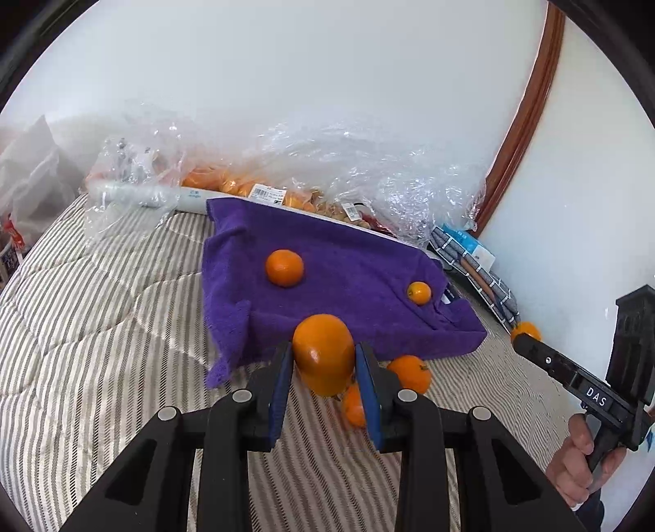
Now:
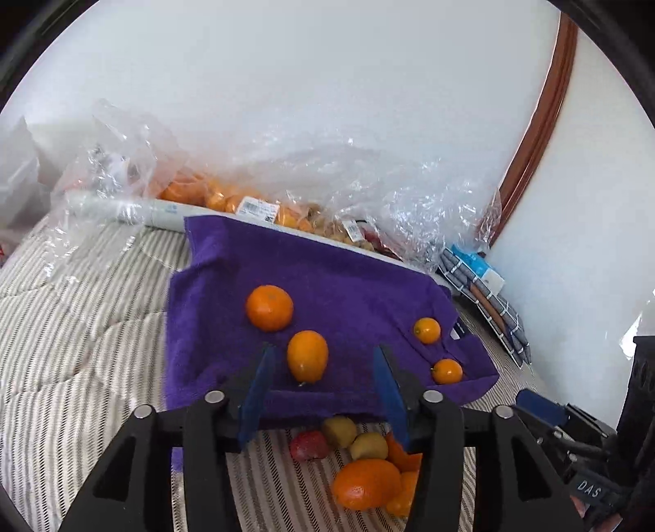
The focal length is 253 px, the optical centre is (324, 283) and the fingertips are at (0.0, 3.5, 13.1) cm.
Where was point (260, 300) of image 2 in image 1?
[278, 260]
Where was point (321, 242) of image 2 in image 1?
[324, 219]
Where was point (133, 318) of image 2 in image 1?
[169, 279]
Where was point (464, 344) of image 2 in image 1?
[454, 307]
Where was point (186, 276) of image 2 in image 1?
[216, 241]
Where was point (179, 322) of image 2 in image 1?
[212, 275]
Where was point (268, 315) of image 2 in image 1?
[284, 272]
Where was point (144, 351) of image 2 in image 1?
[180, 303]
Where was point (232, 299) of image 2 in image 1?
[254, 259]
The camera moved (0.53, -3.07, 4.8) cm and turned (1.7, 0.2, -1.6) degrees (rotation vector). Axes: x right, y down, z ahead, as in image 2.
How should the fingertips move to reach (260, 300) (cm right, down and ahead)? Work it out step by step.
Same point in image 1: (278, 260)
Lens distortion: small
With the camera's turn undone = (278, 260) rotated by (-1.7, -0.2, 1.6) degrees = (278, 266)
Shift in y = 266 - 300 = -34 px
Pixels from centre = 266 - 283 = -17 px
Depth = (focal length * move down - pixels from centre * move ahead) / shift = (253 * (-3.07) - (-17) * 4.8) / (-34) = (-776.71 - (-81.6)) / (-34) = -695.11 / (-34) = 20.4 cm
Right of the camera = (x - centre x) * depth / focal length = (260 - 324) * 20.4 / 253 = -5.2 cm
Down from the camera = (y - centre y) * depth / focal length = (300 - 283) * 20.4 / 253 = 1.4 cm
From the fingertips = (right, down, depth) - fingertips = (-5.2, 1.4, 20.4) - (0.0, 3.5, 13.1) = (-5.2, -2.1, 7.3) cm
Would closing now pinch that exact spot? no
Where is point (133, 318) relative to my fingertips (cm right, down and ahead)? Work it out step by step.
Same point in image 1: (169, 279)
Lens distortion: too large to triangulate
Depth ~ 15.9 cm
Right of the camera ~ -15.3 cm
Down from the camera ~ 2.9 cm
From the fingertips = (right, down, depth) - fingertips = (-15.3, 2.9, 15.9) - (0.0, 3.5, 13.1) = (-15.3, -0.6, 2.8) cm
Would closing now pinch that exact spot? no
